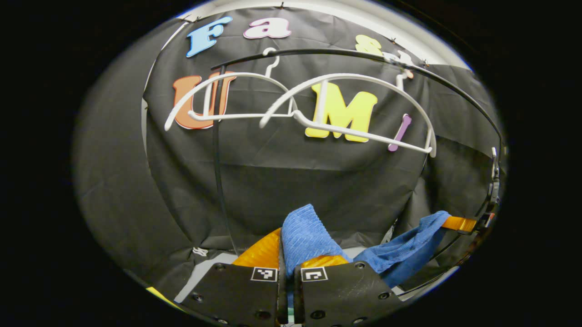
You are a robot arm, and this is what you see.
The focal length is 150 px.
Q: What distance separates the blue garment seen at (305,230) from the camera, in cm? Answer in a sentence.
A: The depth of the blue garment seen at (305,230) is 10.8 cm.
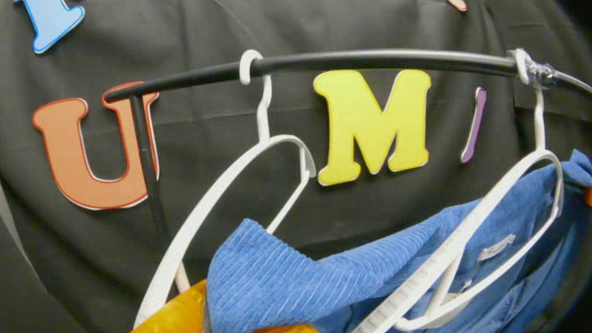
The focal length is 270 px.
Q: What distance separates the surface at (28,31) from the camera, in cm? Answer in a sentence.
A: The depth of the surface at (28,31) is 25.0 cm.
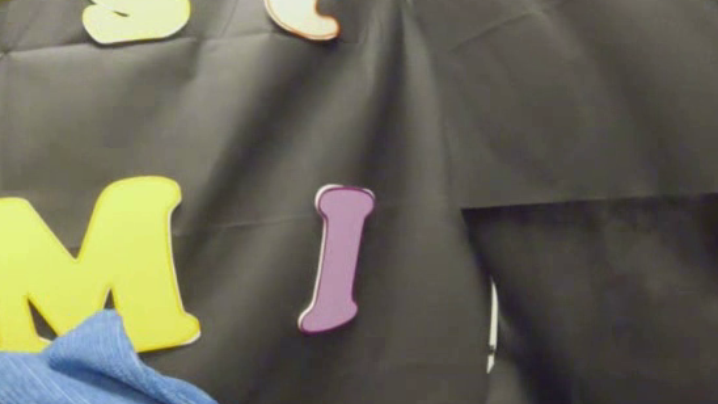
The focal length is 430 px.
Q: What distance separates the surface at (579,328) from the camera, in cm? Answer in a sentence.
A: The depth of the surface at (579,328) is 58.3 cm.
